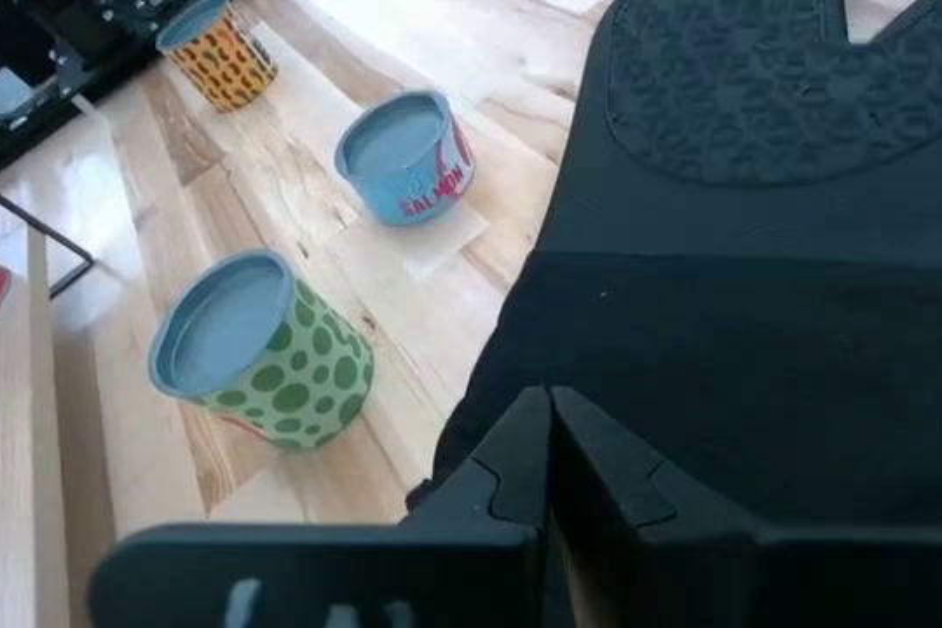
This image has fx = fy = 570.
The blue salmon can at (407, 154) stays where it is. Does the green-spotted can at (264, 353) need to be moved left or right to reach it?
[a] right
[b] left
[a]
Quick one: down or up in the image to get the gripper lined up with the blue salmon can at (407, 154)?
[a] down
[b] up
[b]
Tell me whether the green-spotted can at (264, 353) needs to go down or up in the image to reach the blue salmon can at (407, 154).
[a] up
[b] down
[a]
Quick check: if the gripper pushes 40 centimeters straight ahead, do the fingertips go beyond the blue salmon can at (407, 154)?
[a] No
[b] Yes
[b]
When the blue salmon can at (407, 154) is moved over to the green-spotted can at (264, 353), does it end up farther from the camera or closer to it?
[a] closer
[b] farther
[a]
